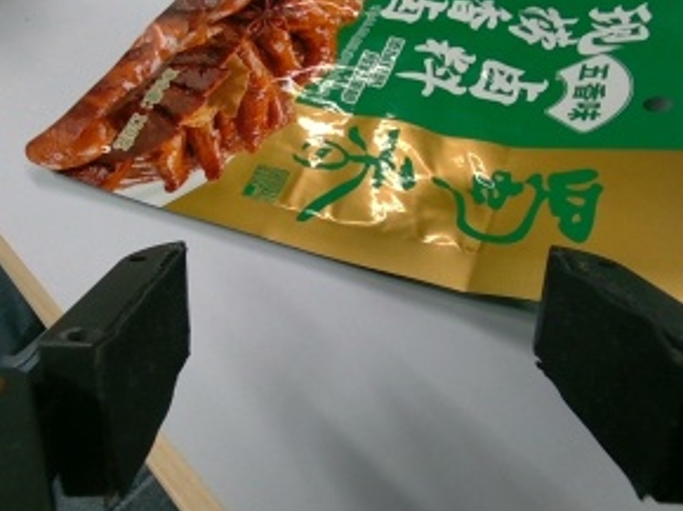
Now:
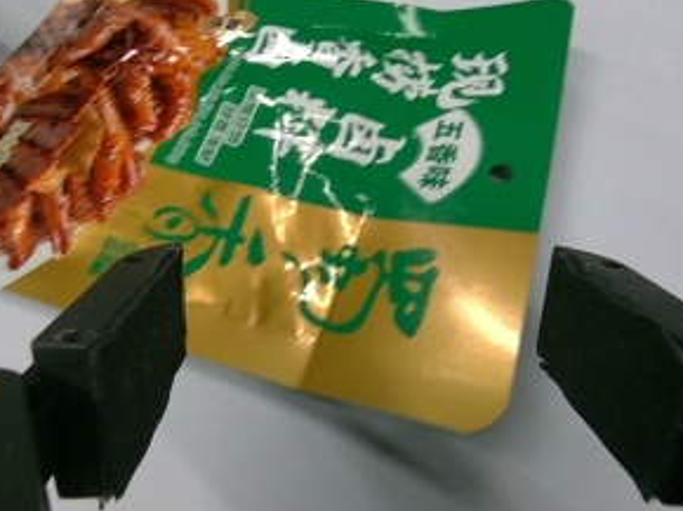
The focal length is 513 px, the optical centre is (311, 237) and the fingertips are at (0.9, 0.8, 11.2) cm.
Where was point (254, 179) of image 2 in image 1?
[400, 115]
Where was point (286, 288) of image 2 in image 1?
[441, 207]
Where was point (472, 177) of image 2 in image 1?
[625, 109]
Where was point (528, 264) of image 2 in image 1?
out of view
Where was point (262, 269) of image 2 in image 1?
[415, 191]
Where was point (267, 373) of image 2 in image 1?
[433, 279]
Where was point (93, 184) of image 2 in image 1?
[242, 120]
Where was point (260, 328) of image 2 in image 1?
[419, 241]
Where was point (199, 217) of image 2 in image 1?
[347, 147]
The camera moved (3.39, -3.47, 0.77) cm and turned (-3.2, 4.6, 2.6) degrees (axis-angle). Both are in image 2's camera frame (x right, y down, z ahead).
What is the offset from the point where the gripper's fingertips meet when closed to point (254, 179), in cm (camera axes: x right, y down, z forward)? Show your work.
In image 1: (400, 115)
Lens distortion: small
Without the rotation = (400, 115) rotated by (3.2, -4.6, -2.6) degrees = (353, 83)
Disparity in x = 353 − 254 = 99 px
Pixels from centre = 353 − 311 = 42 px
Depth = (focal length × move right − pixels from centre × move ahead) ÷ disparity = (513 × 3.39 − 42 × 0.77) ÷ 99 = (1739.07 − 32.34) ÷ 99 = 1706.73 ÷ 99 = 17.2 cm
Right of the camera = (x − centre x) × depth ÷ focal length = (254 − 311) × 17.2 ÷ 513 = -1.9 cm
Down from the camera = (y − centre y) × depth ÷ focal length = (179 − 237) × 17.2 ÷ 513 = -1.9 cm
Offset = (right, down, depth) − fingertips = (-1.9, -1.9, 17.2) − (0.9, 0.8, 11.2) = (-2.8, -2.7, 6.0) cm
Would the fingertips close on that exact spot? no
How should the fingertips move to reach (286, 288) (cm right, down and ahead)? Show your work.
In image 1: (441, 207)
Lens distortion: small
Without the rotation = (441, 207) rotated by (3.2, -4.6, -2.6) degrees = (396, 174)
Disparity in y = 174 − 288 = -114 px
Pixels from centre = 174 − 237 = -63 px
Depth = (focal length × move down − pixels from centre × move ahead) ÷ disparity = (513 × (-3.47) − (-63) × 0.77) ÷ (-114) = (-1780.11 − (-48.51)) ÷ (-114) = -1731.6 ÷ (-114) = 15.2 cm
Right of the camera = (x − centre x) × depth ÷ focal length = (286 − 311) × 15.2 ÷ 513 = -0.7 cm
Down from the camera = (y − centre y) × depth ÷ focal length = (288 − 237) × 15.2 ÷ 513 = 1.5 cm
Offset = (right, down, depth) − fingertips = (-0.7, 1.5, 15.2) − (0.9, 0.8, 11.2) = (-1.6, 0.7, 4.0) cm
Would the fingertips close on that exact spot? no
